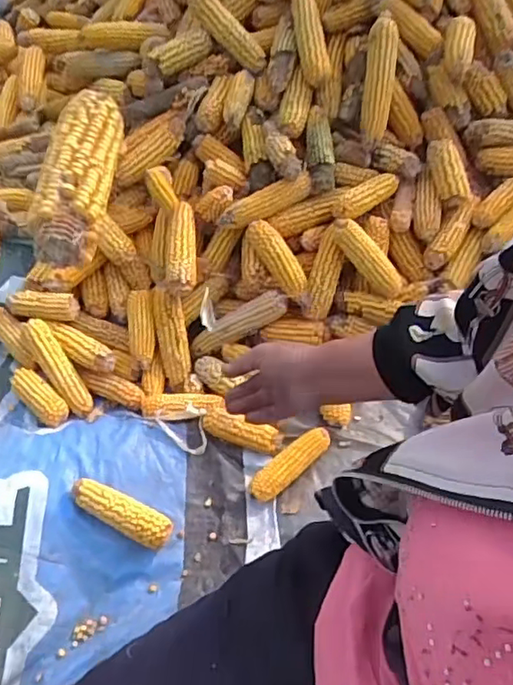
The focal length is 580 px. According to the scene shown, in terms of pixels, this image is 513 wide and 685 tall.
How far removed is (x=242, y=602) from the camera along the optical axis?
0.511 m

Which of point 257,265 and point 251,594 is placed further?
point 257,265

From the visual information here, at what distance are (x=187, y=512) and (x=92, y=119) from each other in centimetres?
64.1

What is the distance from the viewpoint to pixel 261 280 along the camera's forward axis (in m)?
1.051

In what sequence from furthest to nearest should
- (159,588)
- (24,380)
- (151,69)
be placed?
(151,69) → (24,380) → (159,588)

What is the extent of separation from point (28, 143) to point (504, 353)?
3.596ft

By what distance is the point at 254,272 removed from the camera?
1.039m

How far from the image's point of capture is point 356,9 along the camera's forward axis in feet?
3.693

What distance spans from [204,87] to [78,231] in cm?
83.8

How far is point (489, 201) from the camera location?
1064 mm

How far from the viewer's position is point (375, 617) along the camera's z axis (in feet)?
1.259

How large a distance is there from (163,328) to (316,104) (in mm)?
512

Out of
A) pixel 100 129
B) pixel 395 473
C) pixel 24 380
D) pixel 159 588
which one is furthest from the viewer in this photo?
pixel 24 380

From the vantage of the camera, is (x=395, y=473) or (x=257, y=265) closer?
(x=395, y=473)

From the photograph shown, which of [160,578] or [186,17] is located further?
[186,17]

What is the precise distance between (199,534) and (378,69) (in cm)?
90.2

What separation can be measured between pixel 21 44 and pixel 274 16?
592mm

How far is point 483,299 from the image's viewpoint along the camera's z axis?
337 millimetres

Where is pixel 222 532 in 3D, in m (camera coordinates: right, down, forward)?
(-0.054, 0.298, 0.900)

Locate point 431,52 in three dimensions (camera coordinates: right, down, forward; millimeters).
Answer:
(321, -534, 1095)

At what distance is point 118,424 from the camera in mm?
973

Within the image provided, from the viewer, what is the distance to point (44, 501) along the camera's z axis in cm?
84.1

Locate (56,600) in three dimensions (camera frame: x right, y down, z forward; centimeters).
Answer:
(-28.4, 36.7, 80.5)
